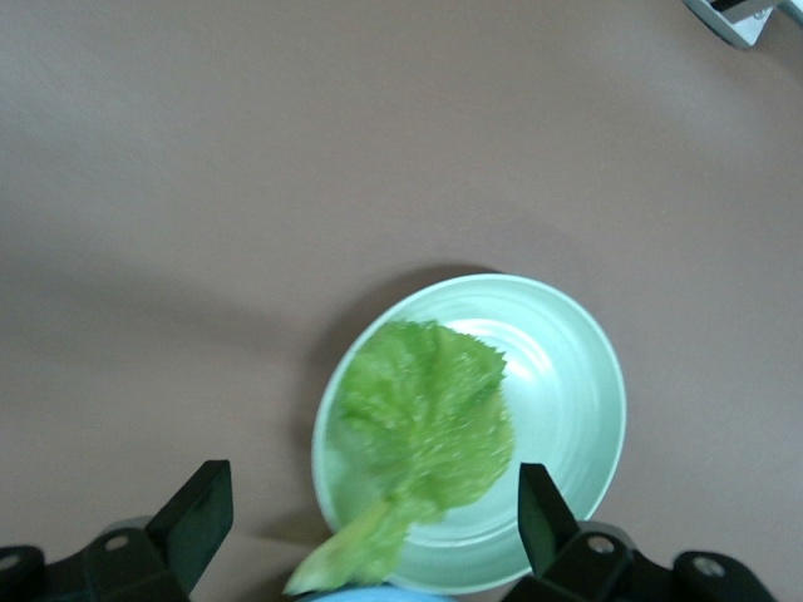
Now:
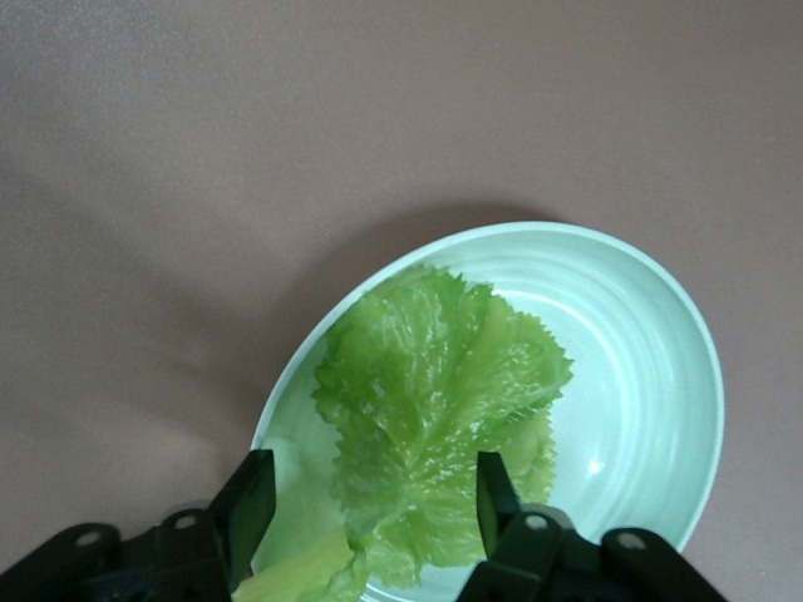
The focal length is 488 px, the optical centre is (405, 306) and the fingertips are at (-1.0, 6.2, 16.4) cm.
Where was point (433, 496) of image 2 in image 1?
[434, 462]
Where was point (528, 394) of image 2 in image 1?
[477, 382]
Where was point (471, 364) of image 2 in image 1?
[436, 372]
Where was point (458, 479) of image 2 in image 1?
[448, 448]
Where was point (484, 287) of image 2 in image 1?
[433, 322]
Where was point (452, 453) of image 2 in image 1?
[440, 432]
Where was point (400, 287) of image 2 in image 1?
[375, 342]
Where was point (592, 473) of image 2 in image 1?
[543, 422]
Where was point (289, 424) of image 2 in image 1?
[333, 439]
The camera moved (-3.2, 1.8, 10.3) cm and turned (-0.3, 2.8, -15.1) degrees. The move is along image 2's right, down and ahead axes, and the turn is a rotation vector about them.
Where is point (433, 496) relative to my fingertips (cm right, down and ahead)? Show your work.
Same point in image 1: (434, 462)
Lens distortion: small
With the camera's turn undone = (434, 462) rotated by (0.3, -2.8, 15.1) degrees = (369, 458)
Disparity in x = 369 − 433 = -64 px
Pixels from centre = 369 − 405 = -36 px
Depth = (focal length × move right − pixels from centre × move ahead) / disparity = (488 × (-3.2) − (-36) × 10.3) / (-64) = (-1561.6 − (-370.8)) / (-64) = -1190.8 / (-64) = 18.6 cm
Right of the camera = (x − centre x) × depth / focal length = (433 − 405) × 18.6 / 488 = 1.1 cm
Down from the camera = (y − centre y) × depth / focal length = (496 − 306) × 18.6 / 488 = 7.2 cm
Offset = (right, down, depth) − fingertips = (1.1, 7.2, 18.6) − (-1.0, 6.2, 16.4) = (2.1, 1.0, 2.2) cm
Between the fingers? no
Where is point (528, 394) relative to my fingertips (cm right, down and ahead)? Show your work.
Same point in image 1: (477, 382)
Lens distortion: small
With the camera's turn undone = (477, 382) rotated by (0.3, -2.8, 15.1) degrees = (431, 392)
Disparity in x = 431 − 528 = -97 px
Pixels from centre = 431 − 405 = 26 px
Depth = (focal length × move right − pixels from centre × move ahead) / disparity = (488 × (-3.2) − 26 × 10.3) / (-97) = (-1561.6 − 267.8) / (-97) = -1829.4 / (-97) = 18.9 cm
Right of the camera = (x − centre x) × depth / focal length = (528 − 405) × 18.9 / 488 = 4.8 cm
Down from the camera = (y − centre y) × depth / focal length = (394 − 306) × 18.9 / 488 = 3.4 cm
Offset = (right, down, depth) − fingertips = (4.8, 3.4, 18.9) − (-1.0, 6.2, 16.4) = (5.8, -2.8, 2.5) cm
Between the fingers? no
